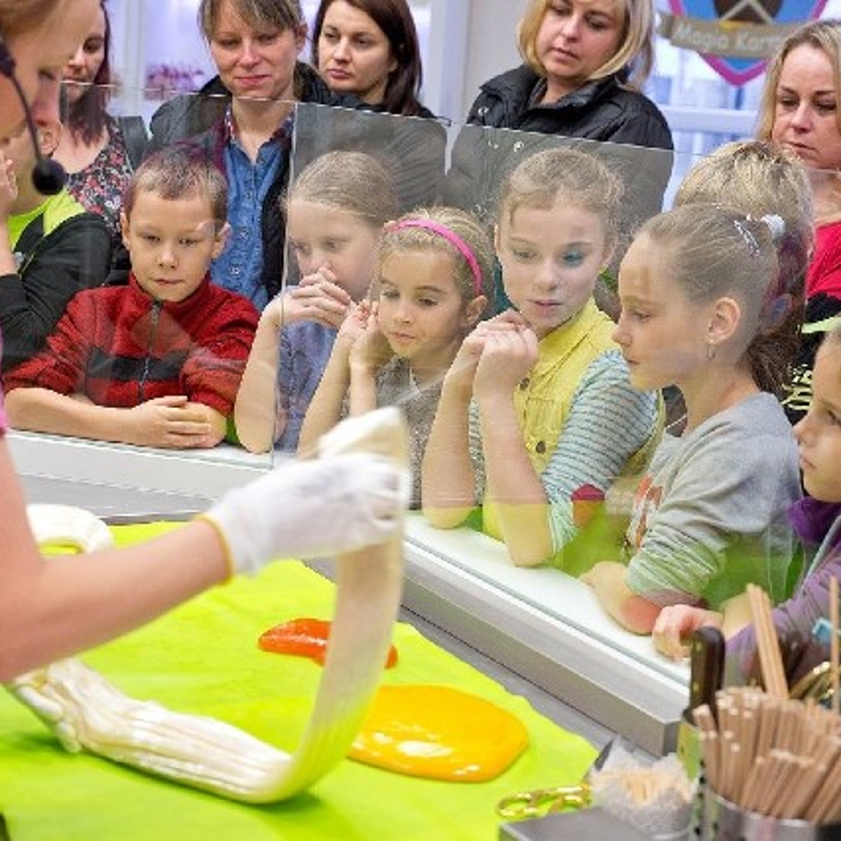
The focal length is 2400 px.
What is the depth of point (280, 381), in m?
3.920
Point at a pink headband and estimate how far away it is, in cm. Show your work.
Position in the image: (448, 239)
Edges: (404, 219), (483, 288)
Span in pixels = √((483 − 404)² + (288 − 219)²) = 105 px
True span ≈ 15.0 cm
Depth = focal length × true span ÷ span in pixels = 2400 × 15.0 ÷ 105 = 342.9 cm
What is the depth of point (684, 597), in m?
2.983
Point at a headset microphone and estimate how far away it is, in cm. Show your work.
Position in the image: (42, 162)
Edges: (12, 75), (54, 194)
Span in pixels = √((54 − 12)² + (194 − 75)²) = 126 px
True span ≈ 11.6 cm
Depth = focal length × true span ÷ span in pixels = 2400 × 11.6 ÷ 126 = 221.0 cm
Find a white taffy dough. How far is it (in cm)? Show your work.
Position in the image: (345, 656)
Edges: (140, 767), (404, 424)
Span in pixels = √((404 − 140)² + (767 − 424)²) = 433 px
True span ≈ 45.2 cm
Depth = focal length × true span ÷ span in pixels = 2400 × 45.2 ÷ 433 = 250.5 cm
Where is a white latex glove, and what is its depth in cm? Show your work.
Position in the image: (314, 507)
Edges: (221, 534), (408, 477)
Span in pixels = √((408 − 221)² + (534 − 477)²) = 195 px
True span ≈ 17.7 cm
Depth = focal length × true span ÷ span in pixels = 2400 × 17.7 ÷ 195 = 217.8 cm
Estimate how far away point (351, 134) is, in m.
3.656
